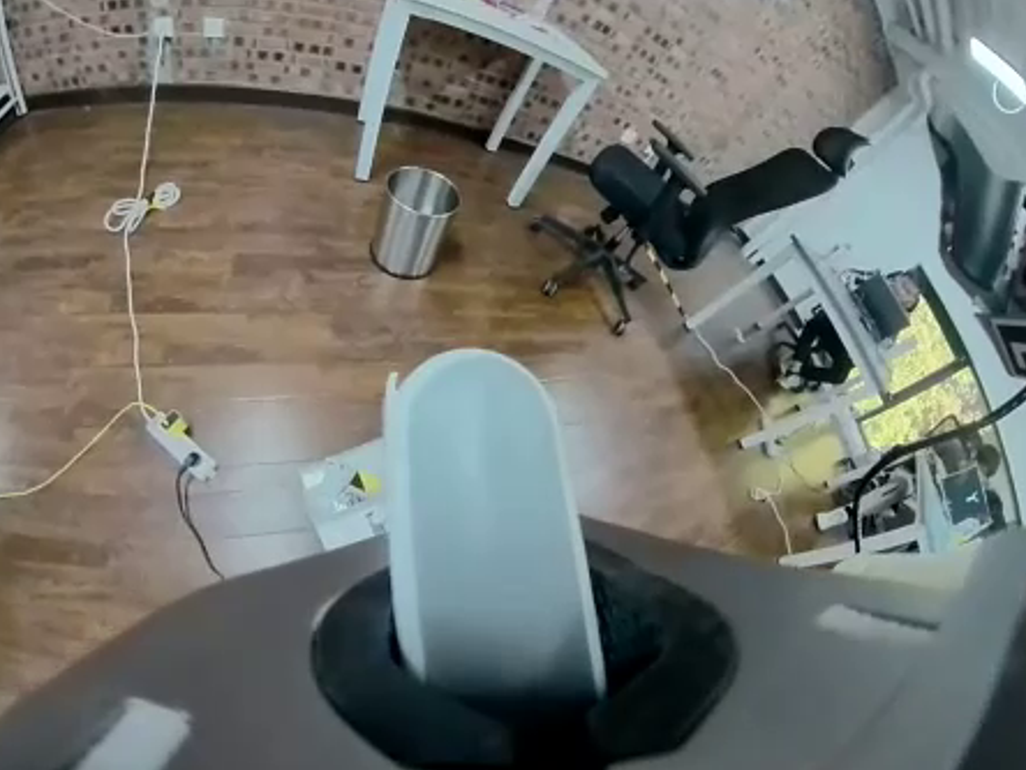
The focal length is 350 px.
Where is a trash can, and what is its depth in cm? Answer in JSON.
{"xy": [419, 220], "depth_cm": 96.8}
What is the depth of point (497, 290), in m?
1.330
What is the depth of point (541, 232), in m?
1.660
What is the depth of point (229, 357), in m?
0.779
